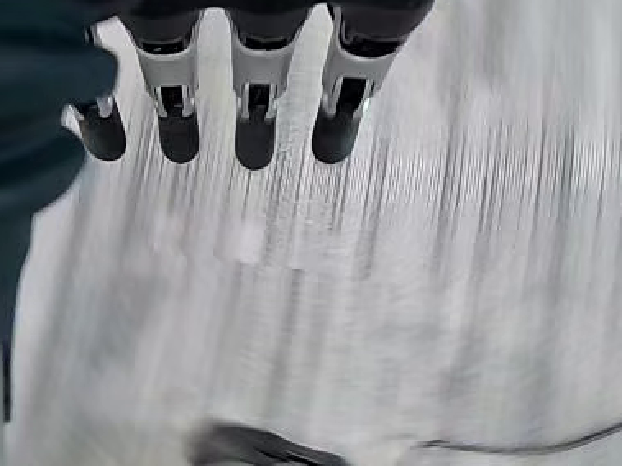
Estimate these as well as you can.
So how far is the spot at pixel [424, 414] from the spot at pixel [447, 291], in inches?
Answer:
6.1 in
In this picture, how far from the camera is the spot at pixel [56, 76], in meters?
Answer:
0.052 m
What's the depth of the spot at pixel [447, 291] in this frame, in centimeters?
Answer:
68.2 cm
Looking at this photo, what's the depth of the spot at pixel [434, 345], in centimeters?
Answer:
66.6 cm
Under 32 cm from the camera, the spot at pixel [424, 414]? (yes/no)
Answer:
no
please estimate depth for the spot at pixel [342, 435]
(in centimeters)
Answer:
62.7 cm
